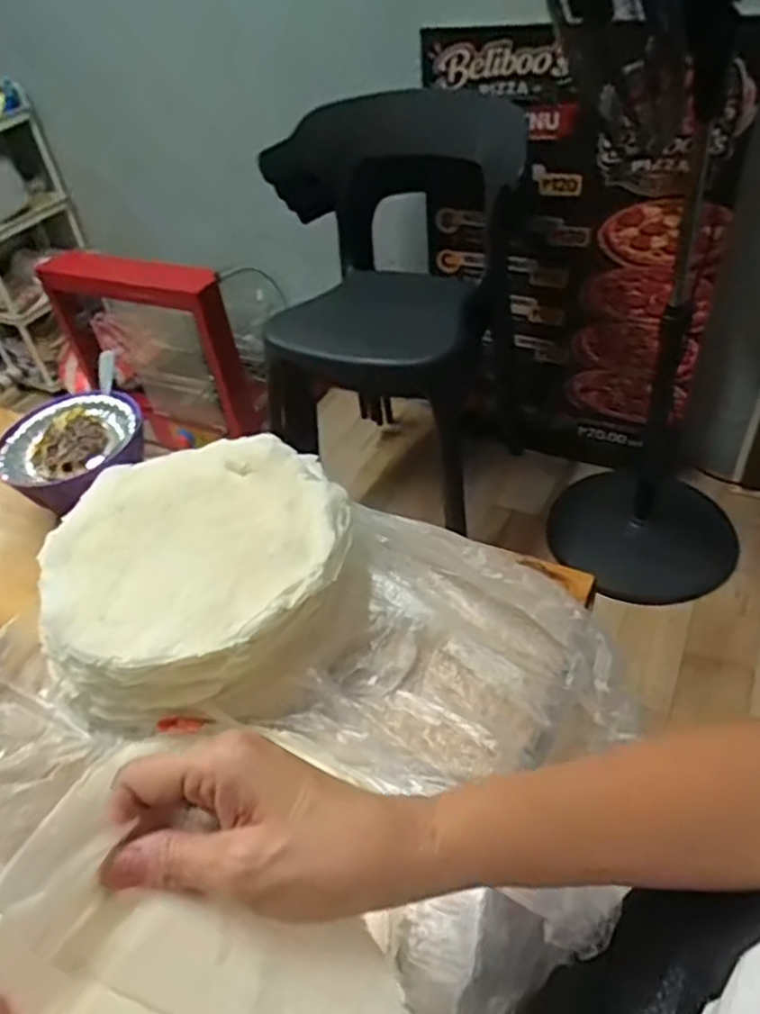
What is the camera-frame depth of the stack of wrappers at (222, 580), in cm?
51.5
